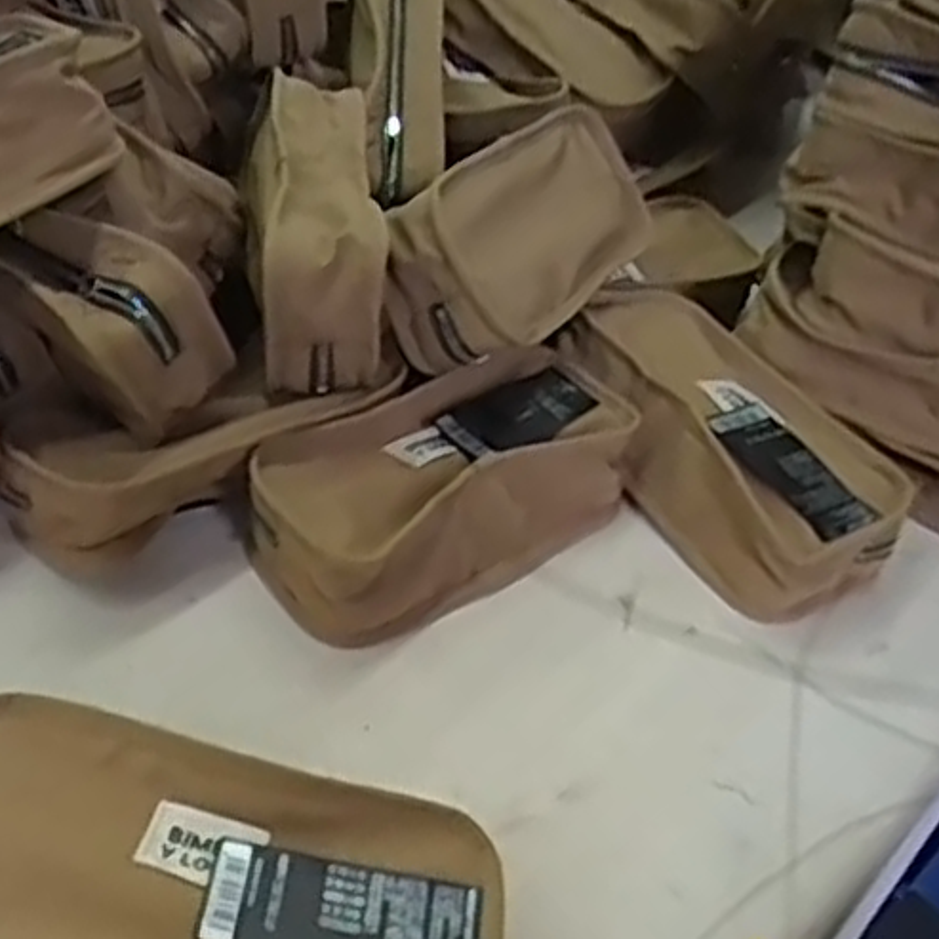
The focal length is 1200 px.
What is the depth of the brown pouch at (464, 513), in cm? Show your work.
Edges: (250, 561), (636, 414)
Actual size ~ 19.3 cm
Size in the image = sqrt((636 - 250)**2 + (561 - 414)**2) = 413 px
Depth = focal length * actual size / size in the image = 1200 * 19.3 / 413 = 56.1 cm
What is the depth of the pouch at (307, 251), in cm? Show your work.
Edges: (301, 79), (330, 392)
Actual size ~ 15.7 cm
Size in the image = sqrt((330 - 301)**2 + (392 - 79)**2) = 314 px
Depth = focal length * actual size / size in the image = 1200 * 15.7 / 314 = 60.0 cm
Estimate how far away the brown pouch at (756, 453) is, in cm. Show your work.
Edges: (562, 330), (869, 578)
Actual size ~ 19.7 cm
Size in the image = sqrt((869 - 562)**2 + (578 - 330)**2) = 395 px
Depth = focal length * actual size / size in the image = 1200 * 19.7 / 395 = 59.8 cm
